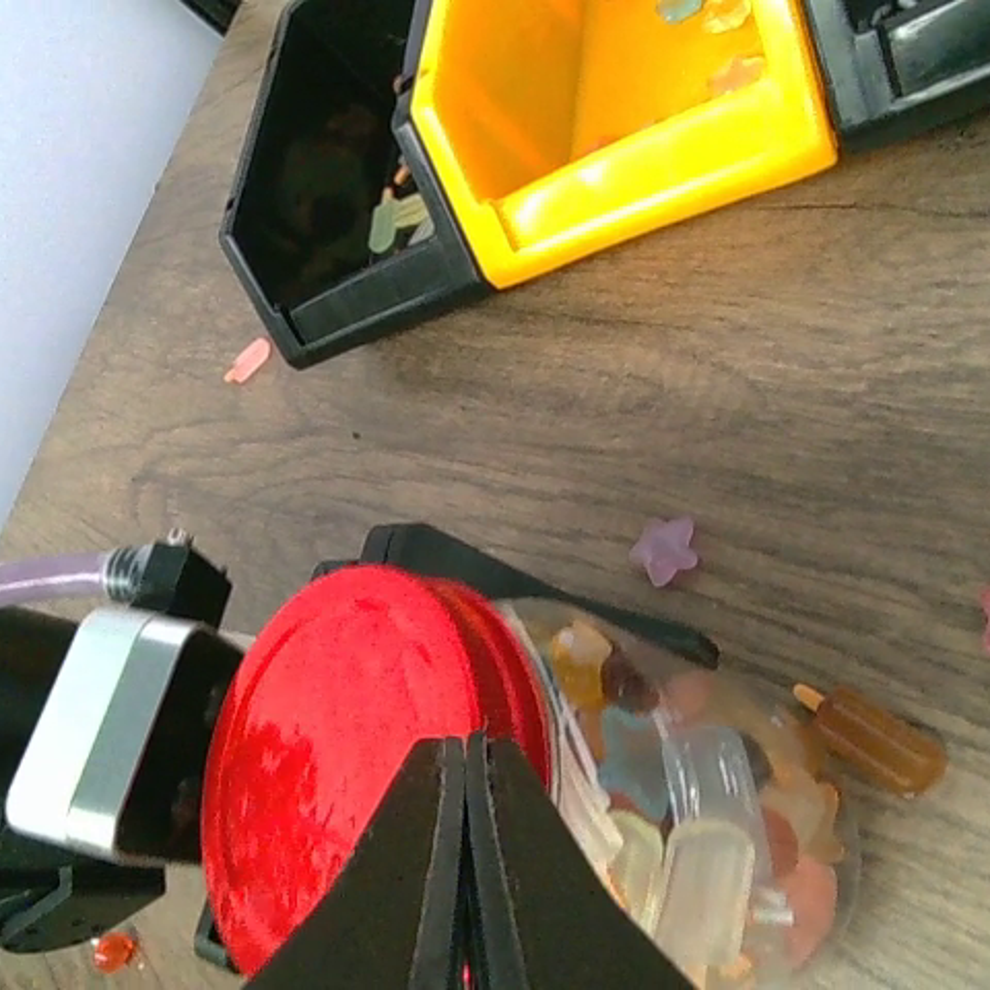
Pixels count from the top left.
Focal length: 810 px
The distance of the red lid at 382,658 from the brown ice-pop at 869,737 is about thirteen centimetres.
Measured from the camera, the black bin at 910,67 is twenty centimetres away.
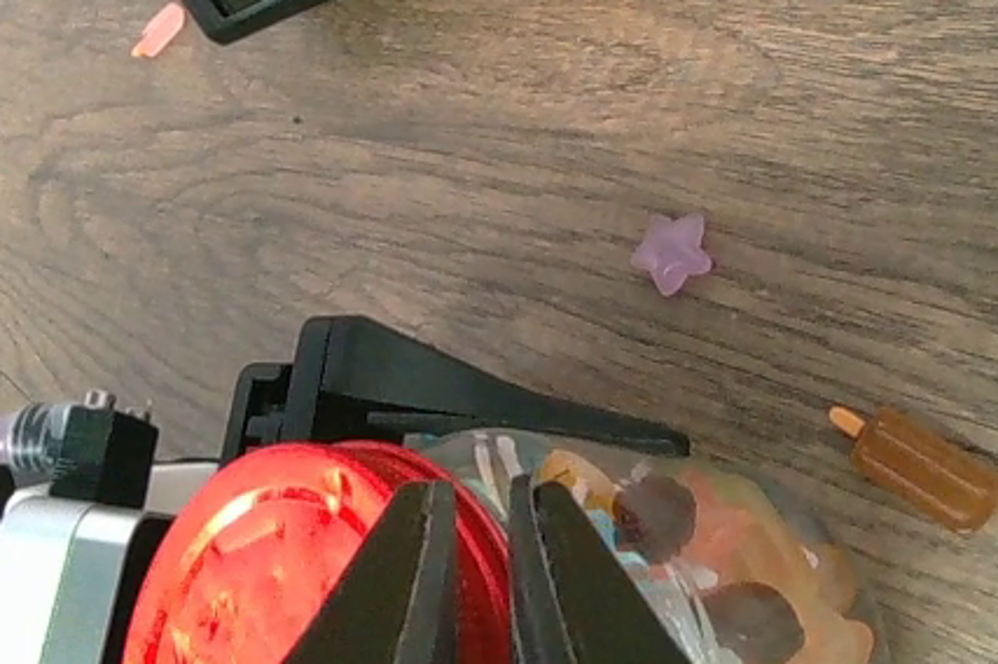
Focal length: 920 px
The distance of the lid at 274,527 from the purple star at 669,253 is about fourteen centimetres.
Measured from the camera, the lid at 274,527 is eleven centimetres away.
